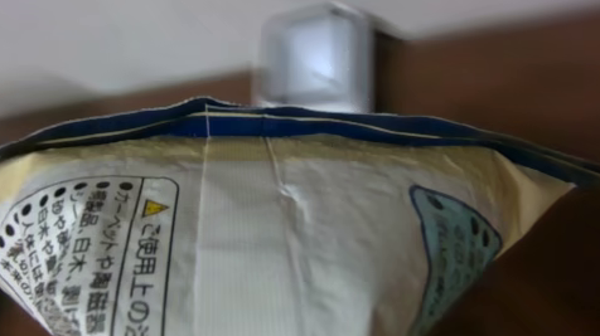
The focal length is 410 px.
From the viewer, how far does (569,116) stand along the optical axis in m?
0.335

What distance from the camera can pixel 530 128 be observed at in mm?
341

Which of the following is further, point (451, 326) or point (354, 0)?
point (354, 0)

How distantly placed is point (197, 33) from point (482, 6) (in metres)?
0.296

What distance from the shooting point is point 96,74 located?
1.898ft

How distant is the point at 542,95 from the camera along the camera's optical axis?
353 millimetres

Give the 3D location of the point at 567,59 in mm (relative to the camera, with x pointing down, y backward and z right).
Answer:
(-89, -363, 219)

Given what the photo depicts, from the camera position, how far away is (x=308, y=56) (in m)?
0.365

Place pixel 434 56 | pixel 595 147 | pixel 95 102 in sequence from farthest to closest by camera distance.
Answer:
pixel 95 102 > pixel 434 56 > pixel 595 147

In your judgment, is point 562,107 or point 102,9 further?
point 102,9

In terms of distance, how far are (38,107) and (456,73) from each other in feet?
2.237

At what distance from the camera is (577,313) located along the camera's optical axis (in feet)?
0.861

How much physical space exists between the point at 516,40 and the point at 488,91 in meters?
0.060

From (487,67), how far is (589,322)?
22.4 cm

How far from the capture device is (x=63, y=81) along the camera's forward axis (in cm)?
60.6

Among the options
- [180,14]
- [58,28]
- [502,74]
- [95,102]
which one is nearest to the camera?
[502,74]

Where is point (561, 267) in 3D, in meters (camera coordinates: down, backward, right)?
(0.065, -0.279, 0.168)

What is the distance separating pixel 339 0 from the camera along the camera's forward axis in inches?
16.06

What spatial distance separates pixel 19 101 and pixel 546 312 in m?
0.804

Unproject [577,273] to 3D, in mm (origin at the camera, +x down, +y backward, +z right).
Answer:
(68, -275, 175)

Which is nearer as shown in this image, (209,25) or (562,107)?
(562,107)

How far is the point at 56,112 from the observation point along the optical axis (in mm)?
666

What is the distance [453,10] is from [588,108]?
143mm
